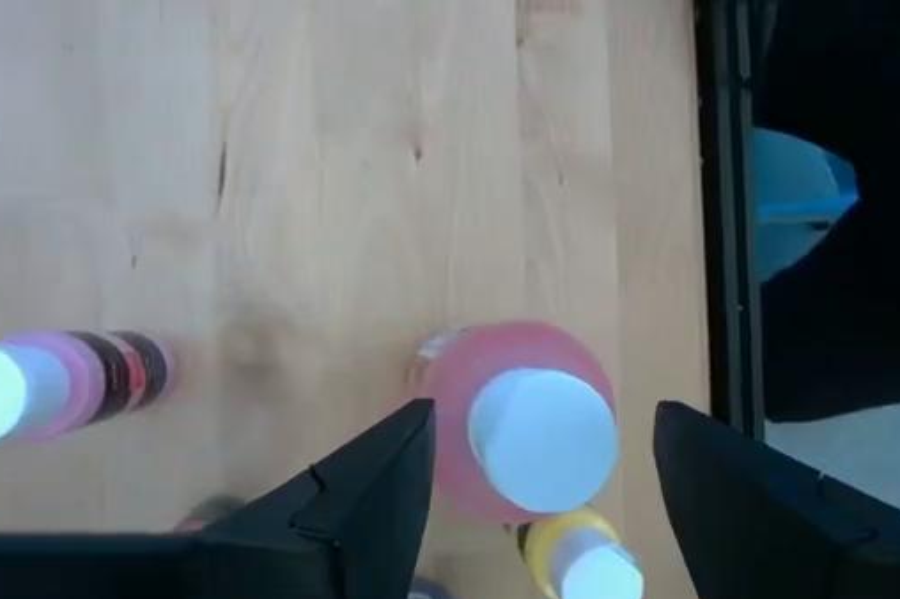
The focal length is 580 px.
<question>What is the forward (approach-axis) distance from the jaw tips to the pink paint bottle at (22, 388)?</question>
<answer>4.0 cm</answer>
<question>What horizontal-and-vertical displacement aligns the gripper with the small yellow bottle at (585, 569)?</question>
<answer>Right 1.9 cm; down 7.8 cm</answer>
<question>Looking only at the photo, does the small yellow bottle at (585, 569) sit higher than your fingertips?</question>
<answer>No</answer>
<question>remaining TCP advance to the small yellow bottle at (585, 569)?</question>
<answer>4.5 cm</answer>
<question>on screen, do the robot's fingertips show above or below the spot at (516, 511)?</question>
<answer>Above</answer>
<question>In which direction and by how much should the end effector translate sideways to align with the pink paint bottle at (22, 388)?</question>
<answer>Left 13.6 cm</answer>
